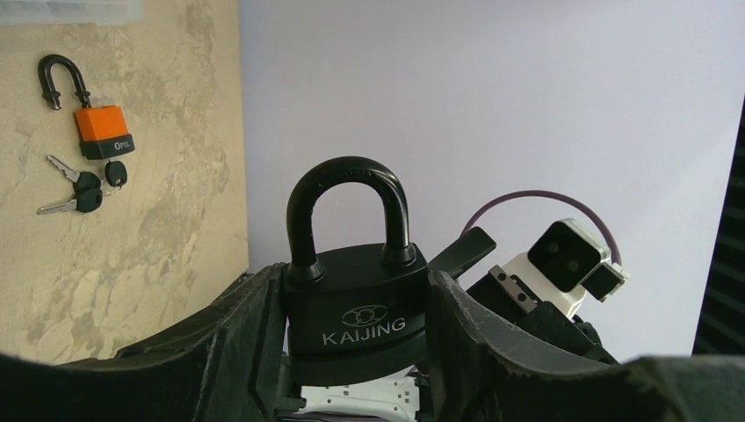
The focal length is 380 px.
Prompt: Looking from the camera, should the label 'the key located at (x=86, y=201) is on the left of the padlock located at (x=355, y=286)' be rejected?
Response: No

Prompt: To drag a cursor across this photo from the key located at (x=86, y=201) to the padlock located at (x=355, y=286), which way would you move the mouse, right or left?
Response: Right

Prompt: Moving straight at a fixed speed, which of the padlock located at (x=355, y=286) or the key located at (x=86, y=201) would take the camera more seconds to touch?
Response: The key

